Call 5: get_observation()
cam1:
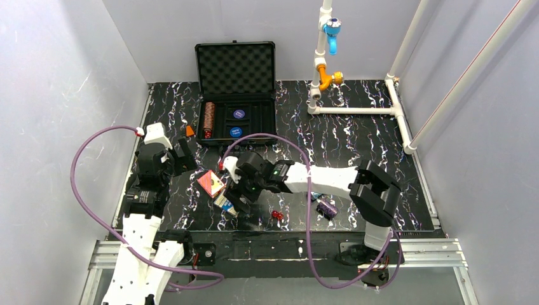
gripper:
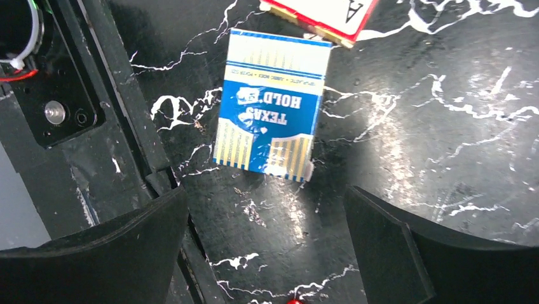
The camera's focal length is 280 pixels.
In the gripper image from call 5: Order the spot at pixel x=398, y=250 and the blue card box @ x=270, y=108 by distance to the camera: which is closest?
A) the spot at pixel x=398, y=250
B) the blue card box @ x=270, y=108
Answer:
A
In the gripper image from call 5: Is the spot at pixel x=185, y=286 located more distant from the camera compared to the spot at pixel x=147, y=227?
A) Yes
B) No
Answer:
A
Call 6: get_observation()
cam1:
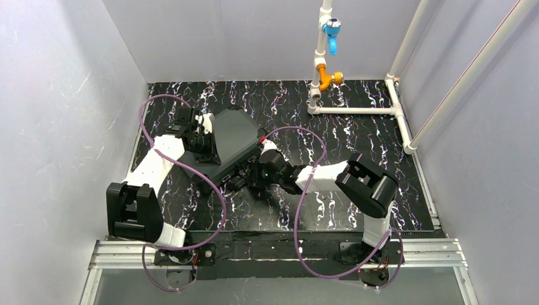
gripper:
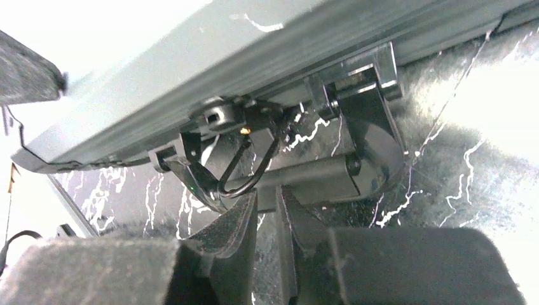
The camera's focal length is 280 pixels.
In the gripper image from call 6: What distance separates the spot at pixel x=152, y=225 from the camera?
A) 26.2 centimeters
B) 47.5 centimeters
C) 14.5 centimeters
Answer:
A
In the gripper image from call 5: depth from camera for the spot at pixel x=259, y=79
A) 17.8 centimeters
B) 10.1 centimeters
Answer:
A
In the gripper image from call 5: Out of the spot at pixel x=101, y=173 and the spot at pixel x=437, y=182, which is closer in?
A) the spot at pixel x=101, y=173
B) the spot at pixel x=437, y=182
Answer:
B
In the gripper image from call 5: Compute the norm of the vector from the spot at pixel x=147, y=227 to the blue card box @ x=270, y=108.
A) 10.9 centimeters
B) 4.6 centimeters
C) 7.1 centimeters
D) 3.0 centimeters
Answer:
A
